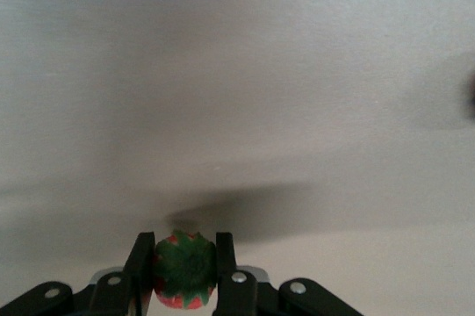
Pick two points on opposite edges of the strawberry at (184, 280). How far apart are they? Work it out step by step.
Real size ≈ 3.0 cm
Edges: (184, 233), (184, 308)
Size in pixels = 308 − 233 = 75 px
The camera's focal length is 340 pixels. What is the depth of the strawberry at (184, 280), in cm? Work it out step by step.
Depth = focal length × real size ÷ size in pixels = 340 × 3.0 ÷ 75 = 13.6 cm
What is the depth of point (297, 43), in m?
0.129
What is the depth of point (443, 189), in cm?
15.4
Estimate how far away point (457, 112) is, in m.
0.139
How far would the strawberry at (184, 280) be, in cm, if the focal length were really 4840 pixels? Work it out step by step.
Depth = focal length × real size ÷ size in pixels = 4840 × 3.0 ÷ 75 = 193.6 cm
